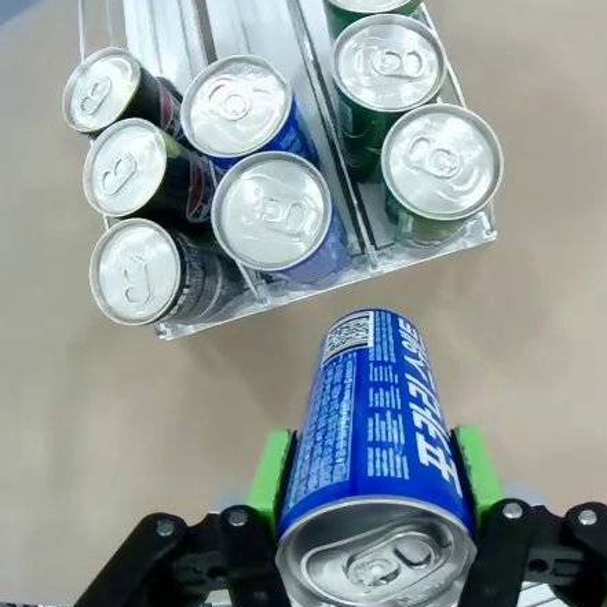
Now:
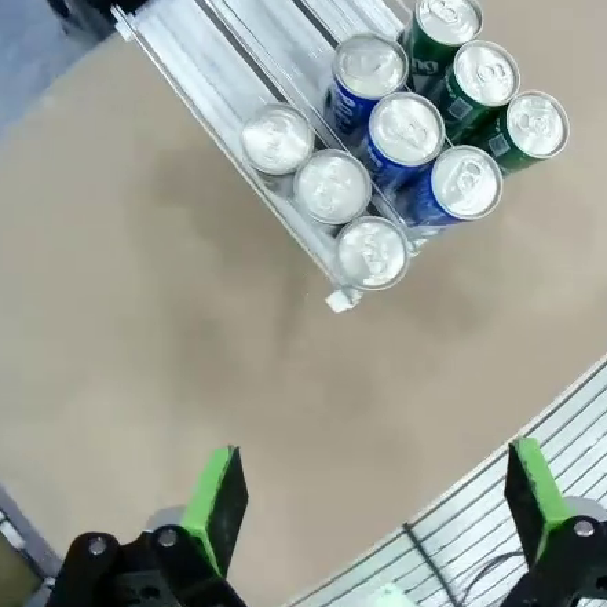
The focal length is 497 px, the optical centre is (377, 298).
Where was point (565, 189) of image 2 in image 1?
[537, 298]
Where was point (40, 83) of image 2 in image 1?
hidden
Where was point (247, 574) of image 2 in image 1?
[15, 559]
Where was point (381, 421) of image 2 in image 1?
[178, 488]
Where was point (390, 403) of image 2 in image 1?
[193, 473]
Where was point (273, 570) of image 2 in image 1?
[37, 571]
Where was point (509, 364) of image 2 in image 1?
hidden
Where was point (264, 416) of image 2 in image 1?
[66, 415]
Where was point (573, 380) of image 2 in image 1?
hidden
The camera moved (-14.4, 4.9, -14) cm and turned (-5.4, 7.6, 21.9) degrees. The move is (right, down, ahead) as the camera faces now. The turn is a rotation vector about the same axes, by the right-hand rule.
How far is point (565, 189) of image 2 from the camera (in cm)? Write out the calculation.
Same point in image 1: (537, 298)
Lens distortion: too large to triangulate
Depth: about 49.1 cm
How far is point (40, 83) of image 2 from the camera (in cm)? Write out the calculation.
Same point in image 1: hidden, so can't triangulate
Depth: about 117.5 cm
